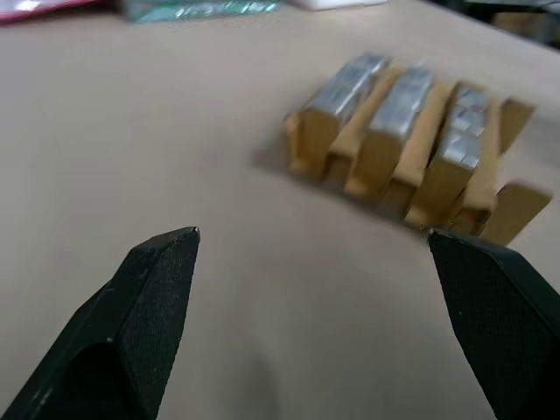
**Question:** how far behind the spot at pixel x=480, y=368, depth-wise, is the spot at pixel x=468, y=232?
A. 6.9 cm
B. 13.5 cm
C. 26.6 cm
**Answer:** B

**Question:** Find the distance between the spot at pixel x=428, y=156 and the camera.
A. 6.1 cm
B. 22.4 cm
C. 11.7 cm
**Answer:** B

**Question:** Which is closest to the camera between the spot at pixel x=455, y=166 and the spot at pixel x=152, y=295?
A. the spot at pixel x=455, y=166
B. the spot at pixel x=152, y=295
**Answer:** B

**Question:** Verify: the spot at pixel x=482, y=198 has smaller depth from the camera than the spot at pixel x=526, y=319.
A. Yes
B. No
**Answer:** B

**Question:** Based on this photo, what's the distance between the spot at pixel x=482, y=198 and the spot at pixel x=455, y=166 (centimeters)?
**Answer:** 2.4 cm

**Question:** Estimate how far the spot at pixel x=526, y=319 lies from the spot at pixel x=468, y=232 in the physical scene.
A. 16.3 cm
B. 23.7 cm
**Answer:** A

